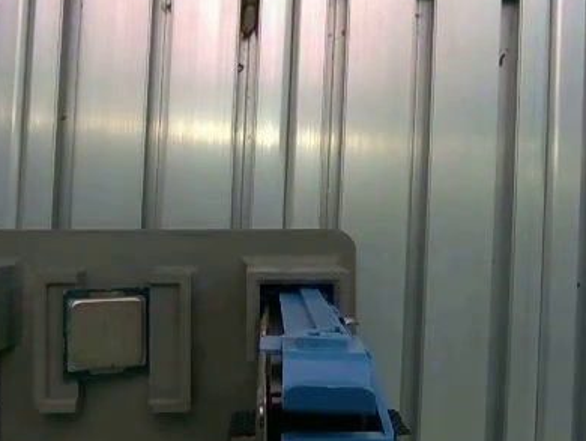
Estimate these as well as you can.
How far is pixel (268, 82) from where the picture was taken?
(A) 134 millimeters
(B) 269 millimeters

(B) 269 millimeters

Based on this photo, what's the distance between pixel (433, 63) and pixel (338, 413)?
(A) 507 millimeters
(B) 200 millimeters
(C) 319 millimeters
(D) 126 millimeters

(B) 200 millimeters

Is pixel (338, 413) nearer than 200 millimeters to the camera or not?
(A) No
(B) Yes

(B) Yes

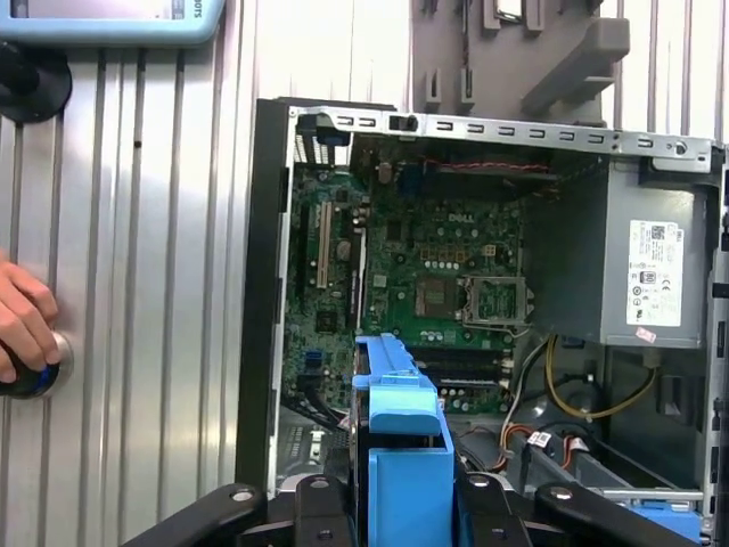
How far is pixel (169, 409) from where the picture was taken?
(A) 815 millimeters
(B) 470 millimeters
(C) 2456 millimeters
(D) 1415 millimeters

(B) 470 millimeters

Based on this photo, what's the distance between pixel (31, 466) and pixel (299, 301)?
(A) 324 millimeters
(B) 592 millimeters

(A) 324 millimeters

Is pixel (676, 213) nearer than 600 millimeters to the camera or not?
(A) No
(B) Yes

(B) Yes

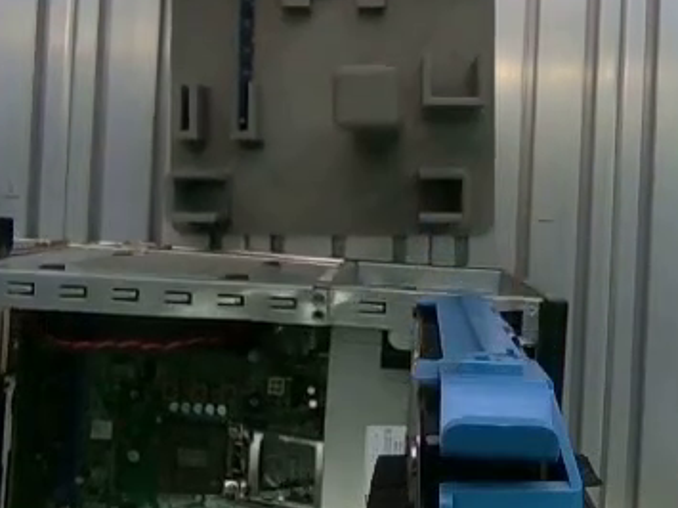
How far is pixel (333, 232) from where the picture was taken?
(A) 494 millimeters
(B) 743 millimeters

(A) 494 millimeters

Based on this photo, what's the distance between pixel (596, 199) and pixel (333, 232)?
(A) 109 millimeters
(B) 173 millimeters
(C) 68 millimeters
(D) 43 millimeters

(B) 173 millimeters

Is pixel (170, 169) nearer than 300 millimeters to the camera or not?
(A) No
(B) Yes

(A) No

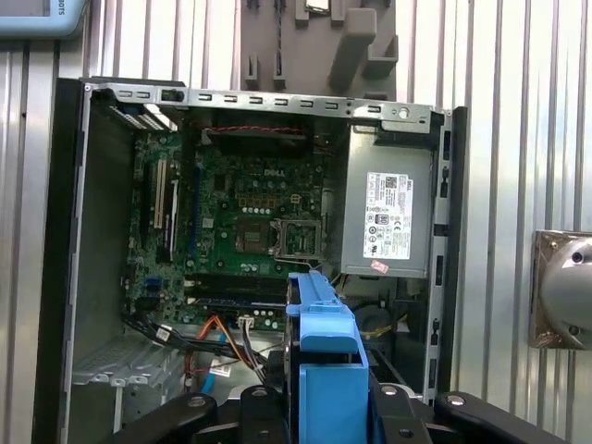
How far is pixel (179, 85) from where the picture was taken?
(A) 350 millimeters
(B) 591 millimeters
(C) 208 millimeters
(D) 123 millimeters

(A) 350 millimeters

Based on this photo, what's the distance between pixel (108, 25) and pixel (202, 226)?
(A) 170 millimeters
(B) 303 millimeters
(C) 540 millimeters

(B) 303 millimeters

Is pixel (50, 401) nearer than 100 millimeters to the camera or not?
(A) Yes
(B) No

(B) No

